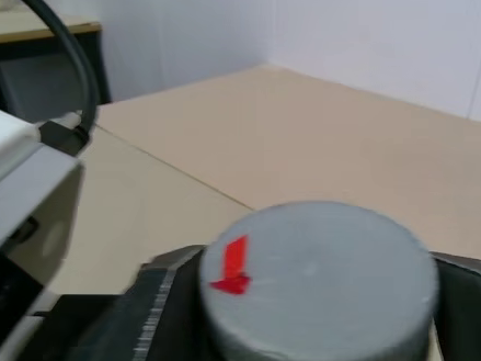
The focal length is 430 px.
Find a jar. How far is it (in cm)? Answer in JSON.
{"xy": [318, 290], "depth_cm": 8.1}
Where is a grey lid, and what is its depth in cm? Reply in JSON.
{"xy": [330, 317], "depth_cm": 7.6}
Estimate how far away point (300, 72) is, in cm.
78.8
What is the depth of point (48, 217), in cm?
10.2
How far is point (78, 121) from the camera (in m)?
0.13
